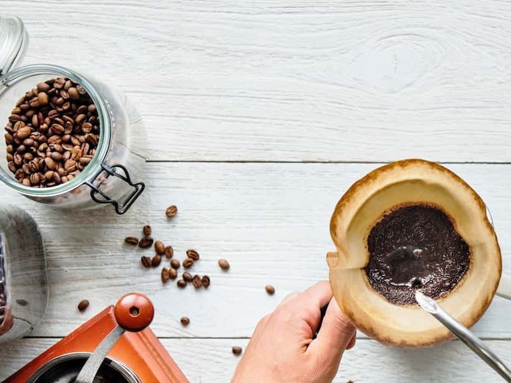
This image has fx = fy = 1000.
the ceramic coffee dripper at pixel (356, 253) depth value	31.2 inches
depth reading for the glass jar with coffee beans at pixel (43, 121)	33.2 inches
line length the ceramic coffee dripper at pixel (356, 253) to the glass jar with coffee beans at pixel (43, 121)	11.6 inches
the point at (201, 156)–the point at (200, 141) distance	0.5 inches
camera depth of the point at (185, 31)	34.9 inches
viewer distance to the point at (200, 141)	35.0 inches
